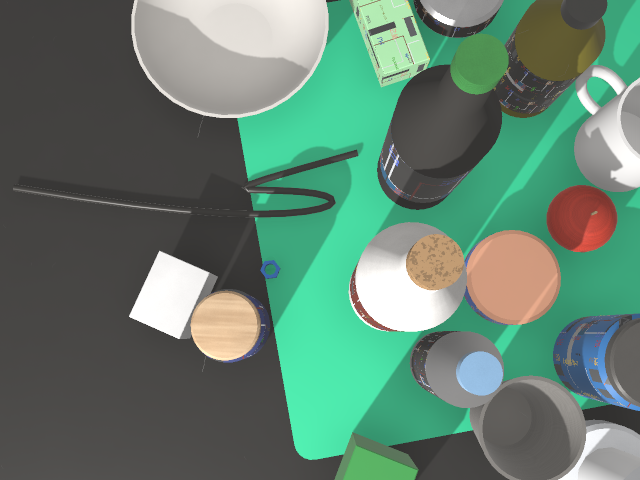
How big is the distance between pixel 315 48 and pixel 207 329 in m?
0.282

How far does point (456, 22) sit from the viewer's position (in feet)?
2.342

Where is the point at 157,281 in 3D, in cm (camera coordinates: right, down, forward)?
(-14.1, 3.6, 66.7)

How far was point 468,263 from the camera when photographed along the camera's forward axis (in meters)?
0.690

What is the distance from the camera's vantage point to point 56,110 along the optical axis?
0.741m

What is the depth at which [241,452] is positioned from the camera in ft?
2.305

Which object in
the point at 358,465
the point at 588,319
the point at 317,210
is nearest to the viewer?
the point at 358,465

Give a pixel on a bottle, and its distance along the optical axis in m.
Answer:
[549,53], 0.600 m

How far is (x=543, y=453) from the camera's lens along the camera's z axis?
0.646m

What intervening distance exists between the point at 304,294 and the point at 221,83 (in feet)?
0.712

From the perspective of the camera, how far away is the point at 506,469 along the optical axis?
0.613m

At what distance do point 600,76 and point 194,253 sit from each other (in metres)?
0.394

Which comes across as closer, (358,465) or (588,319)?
(358,465)

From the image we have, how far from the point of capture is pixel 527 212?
0.727 m

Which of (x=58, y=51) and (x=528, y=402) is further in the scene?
(x=58, y=51)

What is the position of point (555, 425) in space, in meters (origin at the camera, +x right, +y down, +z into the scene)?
(0.199, 0.157, 0.650)

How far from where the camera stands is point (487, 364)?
20.89 inches

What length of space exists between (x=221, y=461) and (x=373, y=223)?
10.24 inches

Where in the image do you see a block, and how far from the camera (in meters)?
[172, 295], 0.666 meters
